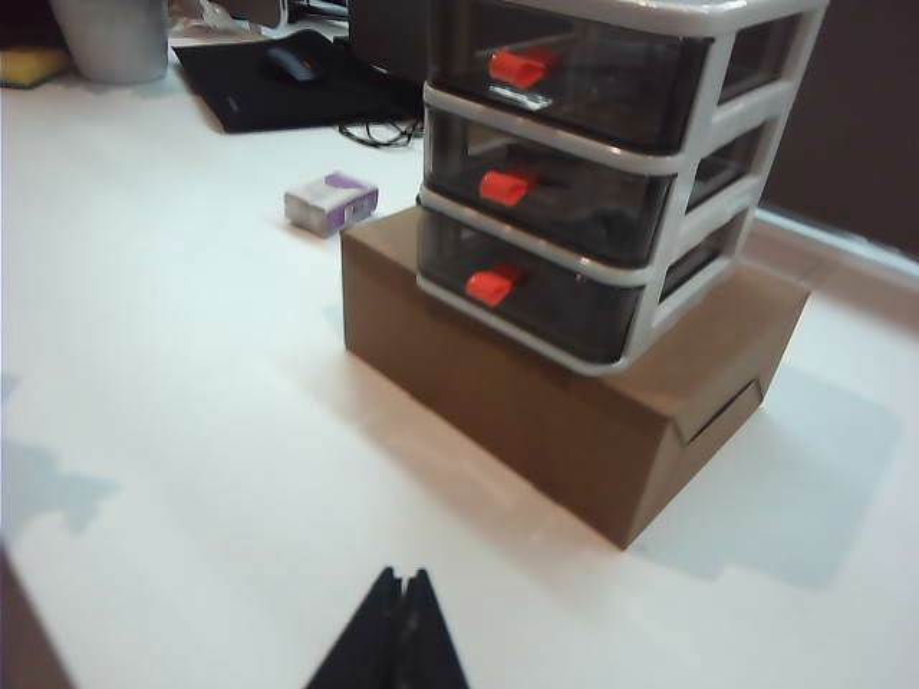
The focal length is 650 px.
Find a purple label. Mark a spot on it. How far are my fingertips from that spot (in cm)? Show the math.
Where the fingertips would meet: pixel (406, 596), depth ≈ 9.6 cm
Purple label: pixel (332, 201), depth ≈ 58.9 cm
Forward = object depth - fingertip depth = 58.9 - 9.6 = 49.3 cm
Right of the fingertips ≈ -11.3 cm
Down from the fingertips ≈ -16.4 cm
Total distance = sqrt(forward^2 + right^2 + down^2) = sqrt(49.3^2 + (-11.3)^2 + (-16.4)^2) = 53.2 cm
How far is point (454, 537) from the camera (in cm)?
33.8
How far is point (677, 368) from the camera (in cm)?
31.8
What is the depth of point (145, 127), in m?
0.776
